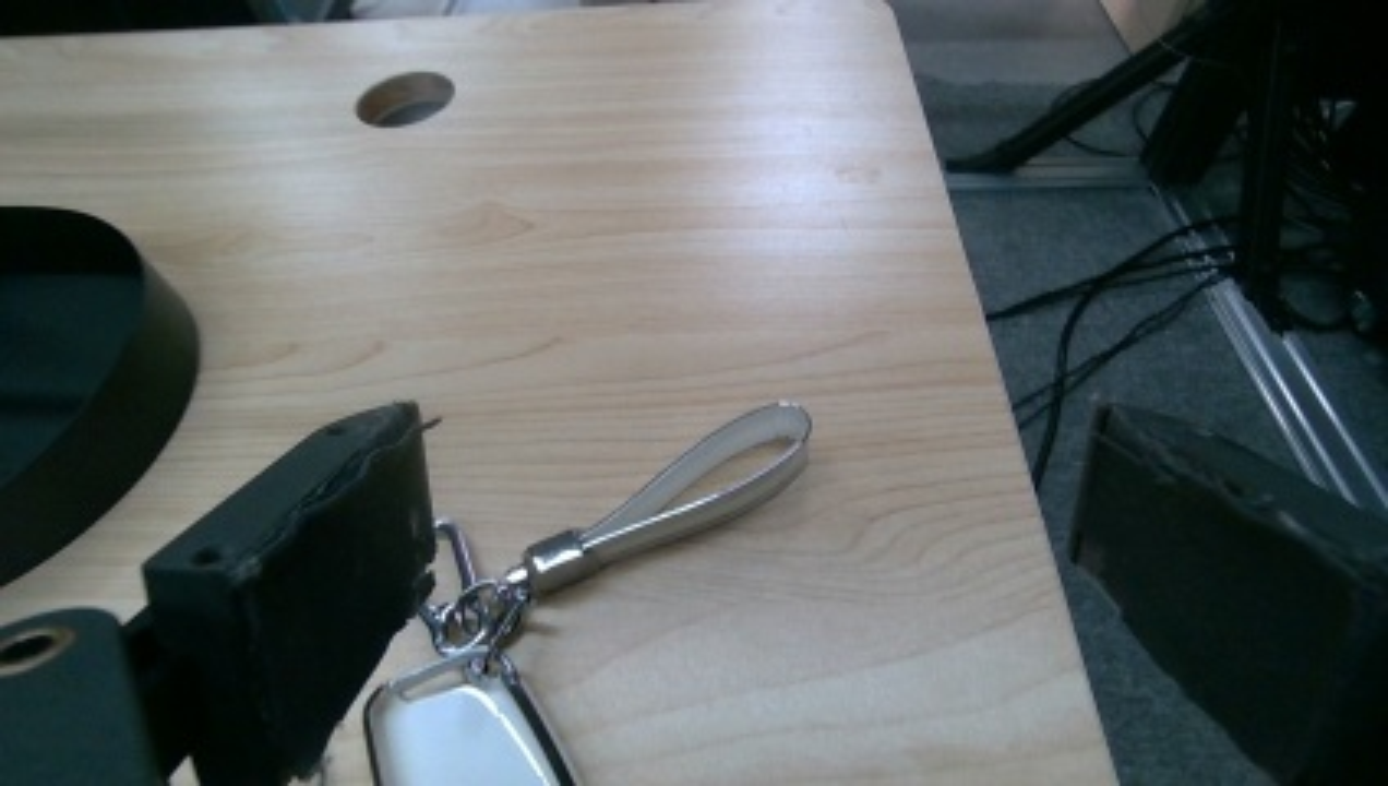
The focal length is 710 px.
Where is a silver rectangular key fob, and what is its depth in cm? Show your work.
Location: (456, 725)
Endpoints: (368, 718), (541, 718)
Span in pixels = 541 - 368 = 173 px
Physical span ≈ 4.3 cm
Distance = focal length · physical span / span in pixels = 710 · 4.3 / 173 = 17.6 cm
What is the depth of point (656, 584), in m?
0.20
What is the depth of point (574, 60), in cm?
36.3
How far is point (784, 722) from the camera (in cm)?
17.5
